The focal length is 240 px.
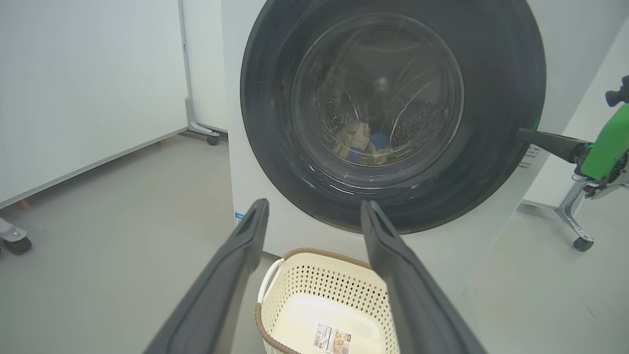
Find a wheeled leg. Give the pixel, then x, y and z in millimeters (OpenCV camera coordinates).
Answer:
(569, 218), at (1049, 197, 940)

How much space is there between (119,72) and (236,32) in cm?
76.6

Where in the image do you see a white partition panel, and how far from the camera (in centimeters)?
(88, 88), 79.6 centimeters

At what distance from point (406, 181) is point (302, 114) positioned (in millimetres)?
242

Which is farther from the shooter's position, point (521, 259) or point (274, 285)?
point (521, 259)

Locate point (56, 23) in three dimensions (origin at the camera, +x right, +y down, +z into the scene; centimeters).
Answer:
(-75.8, -43.3, 65.2)

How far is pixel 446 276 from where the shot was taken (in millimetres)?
520

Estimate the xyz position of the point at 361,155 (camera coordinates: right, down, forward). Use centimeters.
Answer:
(9.9, -3.2, 50.4)

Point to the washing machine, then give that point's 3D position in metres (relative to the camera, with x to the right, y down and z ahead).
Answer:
(235, 148), at (-0.177, -0.051, 0.543)

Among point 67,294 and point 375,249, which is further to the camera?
point 67,294

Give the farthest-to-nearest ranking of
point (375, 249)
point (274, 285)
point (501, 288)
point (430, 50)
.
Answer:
1. point (501, 288)
2. point (274, 285)
3. point (430, 50)
4. point (375, 249)

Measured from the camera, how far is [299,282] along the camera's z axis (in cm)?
58.3

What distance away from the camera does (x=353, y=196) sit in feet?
1.584

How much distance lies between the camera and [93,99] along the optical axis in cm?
82.2

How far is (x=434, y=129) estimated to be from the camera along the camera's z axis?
411 millimetres

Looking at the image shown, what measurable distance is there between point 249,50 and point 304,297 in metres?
0.556

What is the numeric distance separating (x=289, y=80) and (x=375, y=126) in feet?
0.611

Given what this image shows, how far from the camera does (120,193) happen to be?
2.908 ft

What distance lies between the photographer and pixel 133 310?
0.527 metres

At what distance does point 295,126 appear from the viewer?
19.34 inches
